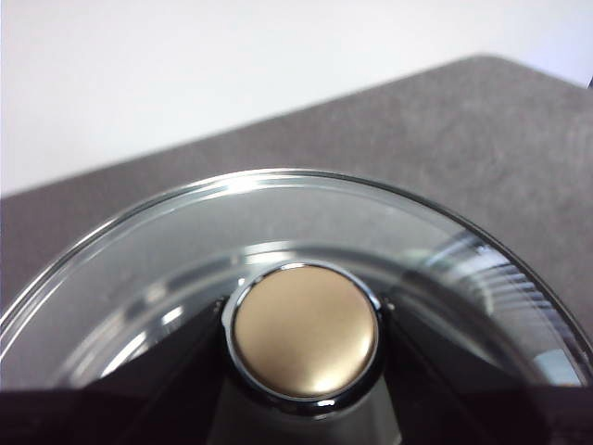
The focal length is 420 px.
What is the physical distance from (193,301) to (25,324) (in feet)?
0.19

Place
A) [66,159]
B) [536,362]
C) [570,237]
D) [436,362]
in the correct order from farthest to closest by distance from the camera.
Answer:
[66,159], [570,237], [536,362], [436,362]

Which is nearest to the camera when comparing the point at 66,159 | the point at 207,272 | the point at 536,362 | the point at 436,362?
the point at 436,362

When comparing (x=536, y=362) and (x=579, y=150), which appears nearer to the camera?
(x=536, y=362)

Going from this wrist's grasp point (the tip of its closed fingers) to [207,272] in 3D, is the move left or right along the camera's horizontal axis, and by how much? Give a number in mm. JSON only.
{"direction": "left", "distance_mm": 40}

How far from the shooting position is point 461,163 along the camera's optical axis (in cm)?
59.5

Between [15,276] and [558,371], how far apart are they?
488 millimetres

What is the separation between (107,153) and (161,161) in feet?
0.24

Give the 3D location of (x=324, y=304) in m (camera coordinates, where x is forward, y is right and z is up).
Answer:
(0.104, 0.005, -0.020)

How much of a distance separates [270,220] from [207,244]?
0.094 feet

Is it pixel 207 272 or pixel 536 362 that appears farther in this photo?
pixel 207 272

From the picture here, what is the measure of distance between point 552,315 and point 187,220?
0.15 metres

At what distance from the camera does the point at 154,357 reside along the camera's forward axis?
9.1cm

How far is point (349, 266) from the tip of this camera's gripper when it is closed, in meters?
0.05

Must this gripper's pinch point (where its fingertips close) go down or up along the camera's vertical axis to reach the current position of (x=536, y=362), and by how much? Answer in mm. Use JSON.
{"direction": "down", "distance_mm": 21}

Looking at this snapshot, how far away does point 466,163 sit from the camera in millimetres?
595

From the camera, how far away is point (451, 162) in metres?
0.59

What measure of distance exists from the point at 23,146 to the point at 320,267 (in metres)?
0.55

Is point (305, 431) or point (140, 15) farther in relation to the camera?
point (140, 15)

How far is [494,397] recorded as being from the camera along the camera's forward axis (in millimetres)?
68

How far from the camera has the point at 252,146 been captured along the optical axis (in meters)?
0.63

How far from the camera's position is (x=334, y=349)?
96mm

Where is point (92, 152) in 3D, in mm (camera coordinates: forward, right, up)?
(574, -287, 96)

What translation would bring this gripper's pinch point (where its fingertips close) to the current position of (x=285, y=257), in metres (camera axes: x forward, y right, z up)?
(0.047, -0.007, 0.012)

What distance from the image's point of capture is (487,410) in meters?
0.07

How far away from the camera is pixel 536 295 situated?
15.6 cm

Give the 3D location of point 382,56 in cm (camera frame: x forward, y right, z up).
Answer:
(76.7, 14.3, 30.3)
